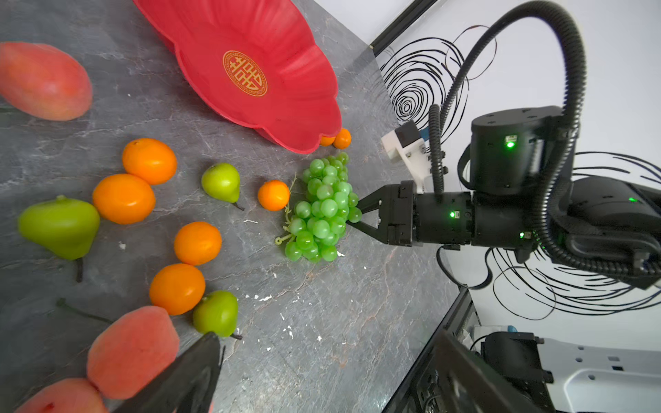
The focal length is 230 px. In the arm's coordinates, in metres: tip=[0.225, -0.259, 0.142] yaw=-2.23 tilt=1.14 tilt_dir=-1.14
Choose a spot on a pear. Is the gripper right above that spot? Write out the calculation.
Pear: pixel (221, 178)
Where the gripper would land: (202, 341)
Offset right in the image ≈ -0.021 m (as if seen from straight overhead; perspective puts the point's pixel right of the landing spot)
Offset up in the image ≈ 0.118 m
Image right, in the arm's axes = (cos(yaw), sin(yaw)) = (cos(-2.23), sin(-2.23)) = (-0.612, -0.790)
Image up, in the arm's axes = (-sin(yaw), cos(yaw)) = (0.790, -0.612)
Move = offset right × image right + offset up × image up = -0.021 × (-0.612, -0.790) + 0.118 × (0.790, -0.612) = (0.106, -0.056) m
Target = tip + move = (0.225, -0.259) + (0.106, -0.056) = (0.331, -0.315) m
Length of the move = √(0.106² + (-0.056)²) = 0.120 m
Lined up (within 0.02 m)? 0.120 ≥ 0.02, so no
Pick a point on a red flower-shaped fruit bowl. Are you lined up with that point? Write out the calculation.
Red flower-shaped fruit bowl: pixel (255, 66)
Where the gripper would land: (202, 341)
Offset right in the image ≈ -0.003 m
Offset up in the image ≈ 0.309 m
Image right, in the arm's axes = (cos(yaw), sin(yaw)) = (cos(-2.23), sin(-2.23)) = (-0.612, -0.790)
Image up, in the arm's axes = (-sin(yaw), cos(yaw)) = (0.790, -0.612)
Move = offset right × image right + offset up × image up = -0.003 × (-0.612, -0.790) + 0.309 × (0.790, -0.612) = (0.246, -0.187) m
Target = tip + move = (0.225, -0.259) + (0.246, -0.187) = (0.471, -0.446) m
Length of the move = √(0.246² + (-0.187)²) = 0.309 m
Lined up (within 0.02 m)? 0.309 ≥ 0.02, so no
